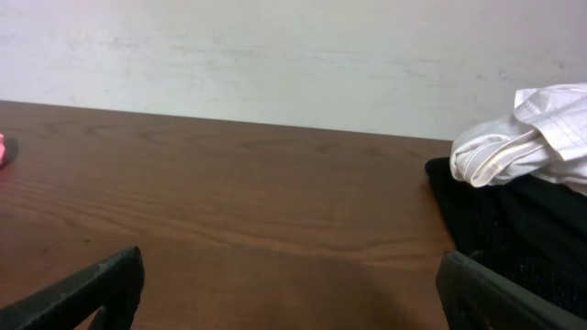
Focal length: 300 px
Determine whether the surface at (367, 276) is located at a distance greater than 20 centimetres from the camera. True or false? true
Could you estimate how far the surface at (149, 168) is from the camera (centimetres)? 45.8
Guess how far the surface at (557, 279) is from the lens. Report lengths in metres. 0.244
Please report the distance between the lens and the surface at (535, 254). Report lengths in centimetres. 26.2
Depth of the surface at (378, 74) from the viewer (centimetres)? 55.6
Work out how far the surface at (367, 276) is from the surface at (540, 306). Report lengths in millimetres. 254
